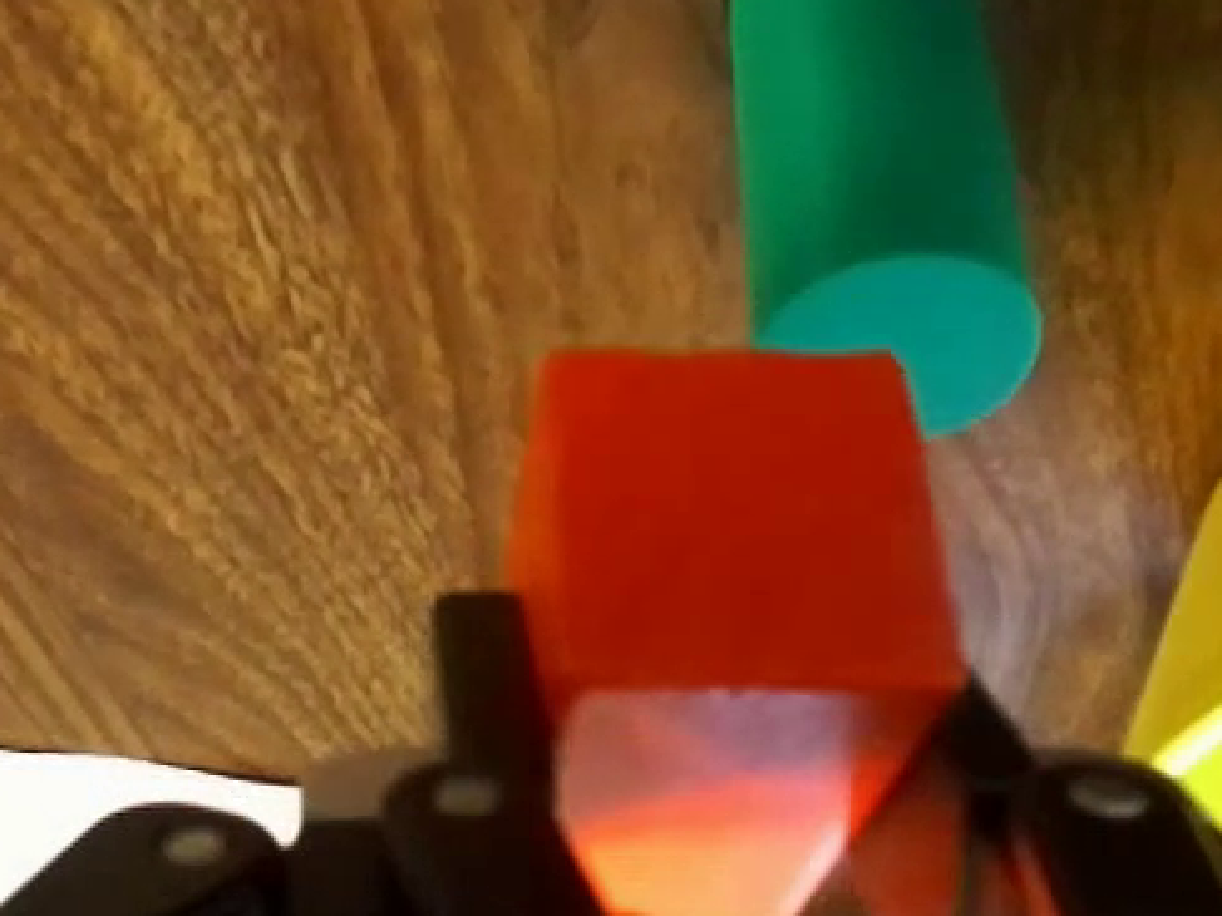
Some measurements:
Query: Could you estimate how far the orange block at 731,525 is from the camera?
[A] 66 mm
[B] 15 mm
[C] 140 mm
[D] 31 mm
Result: C
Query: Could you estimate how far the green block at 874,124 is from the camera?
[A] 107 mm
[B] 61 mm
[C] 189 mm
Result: C
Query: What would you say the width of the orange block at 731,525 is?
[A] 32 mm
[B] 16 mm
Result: A
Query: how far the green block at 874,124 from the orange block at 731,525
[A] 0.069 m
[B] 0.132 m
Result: A
